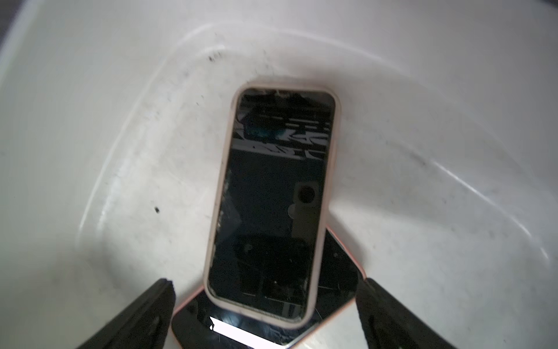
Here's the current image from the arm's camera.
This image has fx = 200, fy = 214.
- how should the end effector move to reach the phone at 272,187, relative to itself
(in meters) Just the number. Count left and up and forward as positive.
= [0.002, 0.020, 0.056]
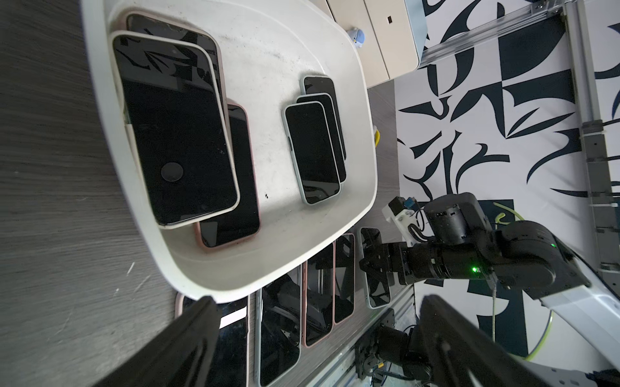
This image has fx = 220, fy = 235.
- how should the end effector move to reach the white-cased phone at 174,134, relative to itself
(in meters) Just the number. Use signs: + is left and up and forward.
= [0.118, 0.042, 0.119]
